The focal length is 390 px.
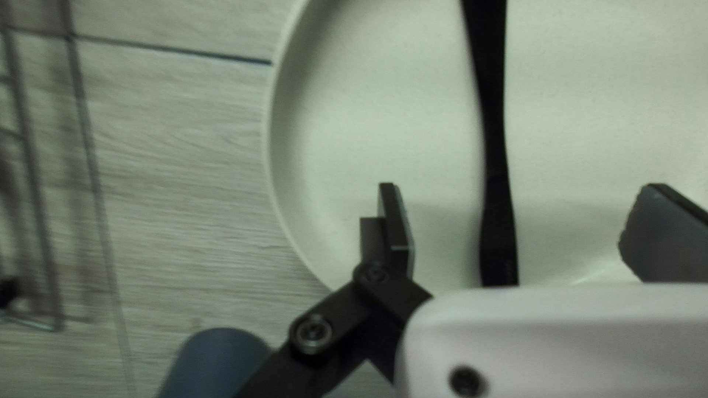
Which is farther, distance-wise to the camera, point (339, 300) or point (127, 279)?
point (127, 279)

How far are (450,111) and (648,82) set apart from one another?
0.097 m

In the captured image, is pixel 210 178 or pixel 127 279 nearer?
pixel 210 178

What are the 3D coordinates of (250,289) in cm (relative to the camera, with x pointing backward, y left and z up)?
(-25.4, 6.3, -5.9)

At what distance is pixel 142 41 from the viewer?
17.5 centimetres

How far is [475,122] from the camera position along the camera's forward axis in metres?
0.200

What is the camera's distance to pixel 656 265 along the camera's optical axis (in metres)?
0.135

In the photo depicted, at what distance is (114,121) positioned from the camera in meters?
0.192

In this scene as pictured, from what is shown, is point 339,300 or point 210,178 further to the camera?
point 210,178

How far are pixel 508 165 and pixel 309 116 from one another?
0.357ft

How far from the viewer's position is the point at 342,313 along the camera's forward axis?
10.3 centimetres

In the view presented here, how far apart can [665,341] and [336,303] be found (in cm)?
6.9

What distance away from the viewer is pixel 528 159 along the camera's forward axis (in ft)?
0.698

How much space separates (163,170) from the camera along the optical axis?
20.7 centimetres

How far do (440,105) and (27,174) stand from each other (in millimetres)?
201

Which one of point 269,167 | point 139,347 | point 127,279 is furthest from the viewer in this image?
point 139,347

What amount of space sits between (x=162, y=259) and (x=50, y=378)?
0.501 feet

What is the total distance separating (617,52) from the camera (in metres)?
0.185

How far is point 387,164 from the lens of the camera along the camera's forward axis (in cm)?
20.8

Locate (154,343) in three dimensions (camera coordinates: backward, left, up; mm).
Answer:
(-276, 135, -102)

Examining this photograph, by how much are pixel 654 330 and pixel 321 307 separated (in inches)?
2.80

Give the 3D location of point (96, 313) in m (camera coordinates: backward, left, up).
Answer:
(-0.259, 0.165, -0.076)

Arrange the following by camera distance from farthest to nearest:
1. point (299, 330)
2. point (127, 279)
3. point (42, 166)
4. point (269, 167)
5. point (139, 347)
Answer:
point (139, 347) > point (127, 279) > point (42, 166) > point (269, 167) > point (299, 330)
